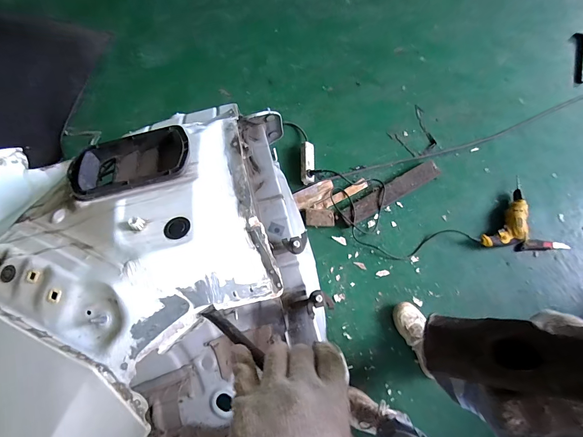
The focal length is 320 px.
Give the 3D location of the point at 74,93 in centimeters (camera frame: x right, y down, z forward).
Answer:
(-97.3, -56.1, 142.2)

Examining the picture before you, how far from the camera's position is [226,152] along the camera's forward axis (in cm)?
54.7

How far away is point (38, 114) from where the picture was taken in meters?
1.374

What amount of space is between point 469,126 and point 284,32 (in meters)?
1.030

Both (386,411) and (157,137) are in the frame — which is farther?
(386,411)

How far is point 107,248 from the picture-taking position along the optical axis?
1.297 feet

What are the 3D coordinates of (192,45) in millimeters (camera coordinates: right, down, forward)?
(-480, -839, 1540)

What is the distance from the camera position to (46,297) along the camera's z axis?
37.0 cm

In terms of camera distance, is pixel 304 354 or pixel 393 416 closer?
pixel 304 354

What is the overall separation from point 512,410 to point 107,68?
1.806 metres

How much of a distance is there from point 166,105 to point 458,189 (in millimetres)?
1304

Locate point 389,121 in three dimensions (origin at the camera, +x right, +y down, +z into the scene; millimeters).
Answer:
(440, -434, 1425)

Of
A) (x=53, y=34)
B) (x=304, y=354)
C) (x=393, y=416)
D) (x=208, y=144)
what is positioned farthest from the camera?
(x=53, y=34)

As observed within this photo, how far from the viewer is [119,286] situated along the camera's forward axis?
353 millimetres

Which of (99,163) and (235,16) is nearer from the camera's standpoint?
(99,163)

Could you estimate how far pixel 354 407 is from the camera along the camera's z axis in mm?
1012

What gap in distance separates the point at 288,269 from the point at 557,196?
1.260 m

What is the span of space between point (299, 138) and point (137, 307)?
1.134m

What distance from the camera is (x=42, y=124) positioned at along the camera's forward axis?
4.463 feet

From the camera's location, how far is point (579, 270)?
46.34 inches

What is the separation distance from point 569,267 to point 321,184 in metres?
0.974

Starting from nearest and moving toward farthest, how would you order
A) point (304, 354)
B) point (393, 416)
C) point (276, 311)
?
point (304, 354) < point (276, 311) < point (393, 416)

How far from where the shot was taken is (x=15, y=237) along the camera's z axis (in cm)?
46.1
